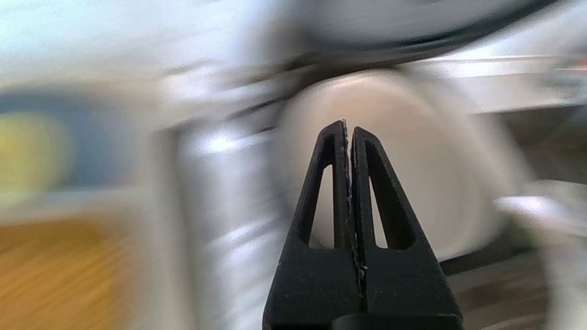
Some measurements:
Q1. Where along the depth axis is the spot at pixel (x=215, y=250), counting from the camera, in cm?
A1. I'd estimate 46.8 centimetres.

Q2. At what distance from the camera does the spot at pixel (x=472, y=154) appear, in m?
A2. Depth: 0.433 metres.

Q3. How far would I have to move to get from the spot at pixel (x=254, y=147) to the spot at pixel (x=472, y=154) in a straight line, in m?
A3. Roughly 0.282 metres.

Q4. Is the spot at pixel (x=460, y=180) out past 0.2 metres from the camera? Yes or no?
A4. yes

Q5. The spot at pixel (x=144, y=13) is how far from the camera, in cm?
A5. The camera is 45.7 centimetres from the spot at pixel (x=144, y=13).

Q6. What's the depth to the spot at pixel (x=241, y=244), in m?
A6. Its depth is about 0.472 metres.

